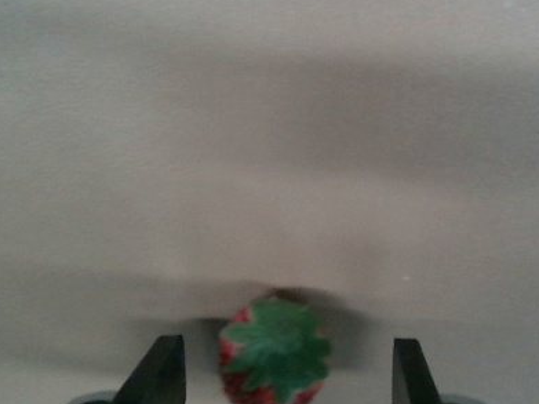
| viewer distance to the small red strawberry at (273,346) | 14.5 cm. |
| vertical error from the gripper axis to the small red strawberry at (273,346), wrist view | 1.3 cm up. |
